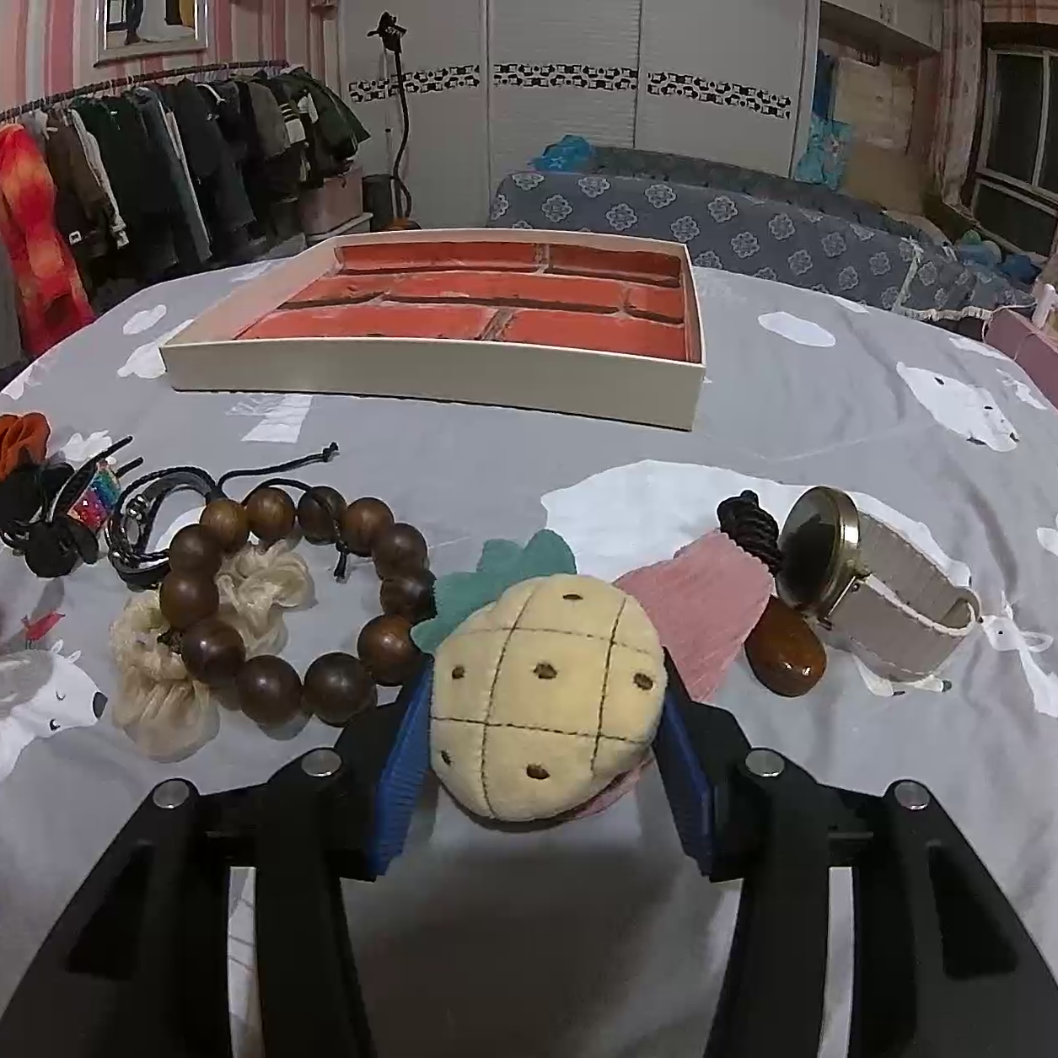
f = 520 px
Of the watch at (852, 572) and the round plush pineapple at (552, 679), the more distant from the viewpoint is the watch.
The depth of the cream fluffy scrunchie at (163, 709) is 11.7 cm.
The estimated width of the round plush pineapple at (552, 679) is 4.6 cm.
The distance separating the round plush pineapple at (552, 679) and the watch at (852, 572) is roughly 9.9 cm.
